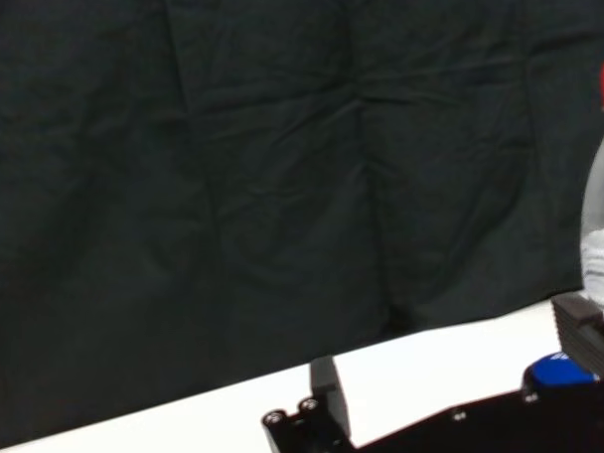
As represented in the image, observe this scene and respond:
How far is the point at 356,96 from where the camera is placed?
589 millimetres

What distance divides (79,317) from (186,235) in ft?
0.383

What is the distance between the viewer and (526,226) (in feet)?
2.065

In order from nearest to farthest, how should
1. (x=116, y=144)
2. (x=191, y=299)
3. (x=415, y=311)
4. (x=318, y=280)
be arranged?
(x=116, y=144) < (x=191, y=299) < (x=318, y=280) < (x=415, y=311)

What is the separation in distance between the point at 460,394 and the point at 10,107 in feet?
1.401

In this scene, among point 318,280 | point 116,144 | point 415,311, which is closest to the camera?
point 116,144

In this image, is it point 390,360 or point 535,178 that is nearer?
point 390,360

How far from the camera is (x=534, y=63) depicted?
61.4 centimetres

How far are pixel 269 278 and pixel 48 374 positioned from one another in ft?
0.701

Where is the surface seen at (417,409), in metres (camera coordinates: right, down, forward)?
(0.090, 0.142, 0.461)

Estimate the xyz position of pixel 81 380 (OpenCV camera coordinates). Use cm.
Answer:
(-19.9, 14.0, 54.5)

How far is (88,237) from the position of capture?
0.525 m

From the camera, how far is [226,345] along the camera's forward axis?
0.579 meters

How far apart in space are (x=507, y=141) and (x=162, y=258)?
36.3 centimetres

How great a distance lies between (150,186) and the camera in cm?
52.8

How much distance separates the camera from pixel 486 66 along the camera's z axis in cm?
60.1

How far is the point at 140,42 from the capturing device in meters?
0.508

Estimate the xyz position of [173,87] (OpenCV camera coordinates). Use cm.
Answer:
(-11.0, -11.9, 51.8)

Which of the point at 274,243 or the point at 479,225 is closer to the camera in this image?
the point at 274,243

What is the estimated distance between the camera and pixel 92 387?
549 millimetres

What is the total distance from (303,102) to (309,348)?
245 mm

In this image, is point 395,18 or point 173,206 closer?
point 173,206

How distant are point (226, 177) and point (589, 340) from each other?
406mm
